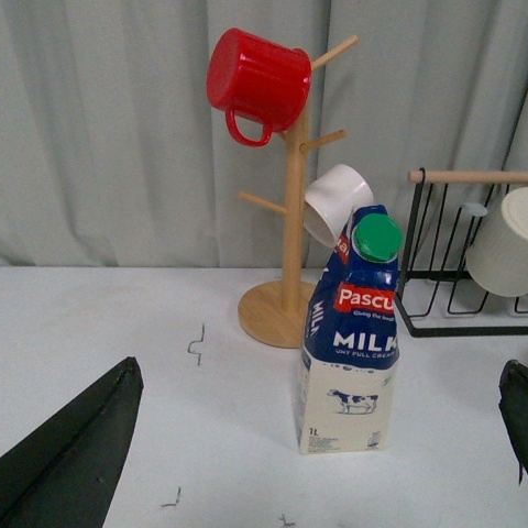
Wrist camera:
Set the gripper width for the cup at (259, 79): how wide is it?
~0.087 m
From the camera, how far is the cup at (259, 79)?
~0.355 m
